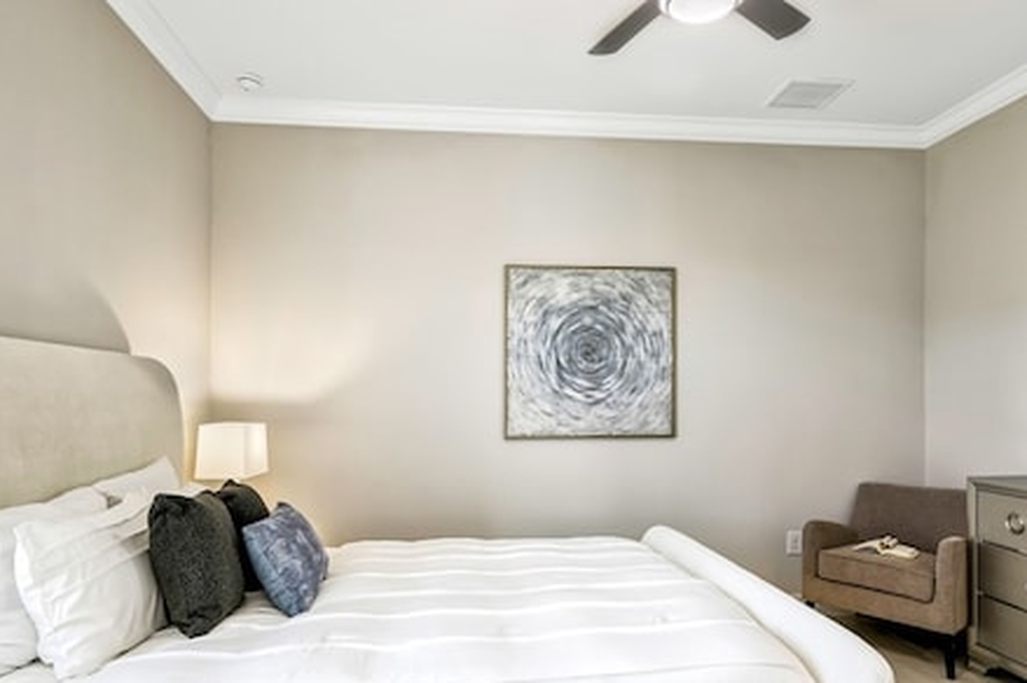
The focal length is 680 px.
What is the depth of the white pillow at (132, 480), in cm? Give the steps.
Opposite edges: (105, 497), (177, 471)
True span ≈ 24.9 cm
Apparent span = √((177 - 105)² + (497 - 471)²) = 77 px
Distance from the camera = focal length · true span / apparent span = 680 · 24.9 / 77 = 219.9 cm
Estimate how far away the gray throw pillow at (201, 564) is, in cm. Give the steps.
Opposite edges: (170, 493), (199, 637)
True span ≈ 36.5 cm
Apparent span = √((199 - 170)² + (637 - 493)²) = 147 px
Distance from the camera = focal length · true span / apparent span = 680 · 36.5 / 147 = 168.8 cm
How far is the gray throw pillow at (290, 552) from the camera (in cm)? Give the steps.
Opposite edges: (255, 521), (309, 610)
True span ≈ 29.3 cm
Apparent span = √((309 - 255)² + (610 - 521)²) = 104 px
Distance from the camera = focal length · true span / apparent span = 680 · 29.3 / 104 = 191.6 cm
